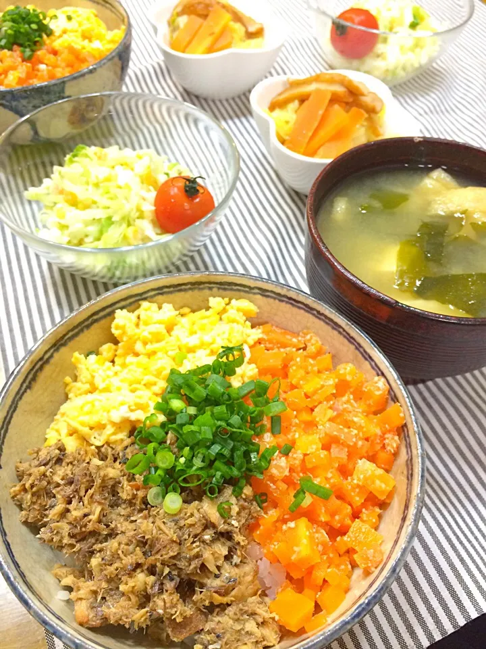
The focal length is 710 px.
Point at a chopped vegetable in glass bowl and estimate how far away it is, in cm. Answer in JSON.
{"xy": [104, 197], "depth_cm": 34.2}
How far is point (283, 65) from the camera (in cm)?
47.1
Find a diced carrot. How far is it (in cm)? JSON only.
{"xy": [333, 463], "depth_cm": 26.3}
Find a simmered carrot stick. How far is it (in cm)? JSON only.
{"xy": [308, 119], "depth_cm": 36.3}
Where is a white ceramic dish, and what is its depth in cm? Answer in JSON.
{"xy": [312, 165], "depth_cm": 35.7}
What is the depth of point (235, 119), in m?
0.430
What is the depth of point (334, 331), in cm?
28.5
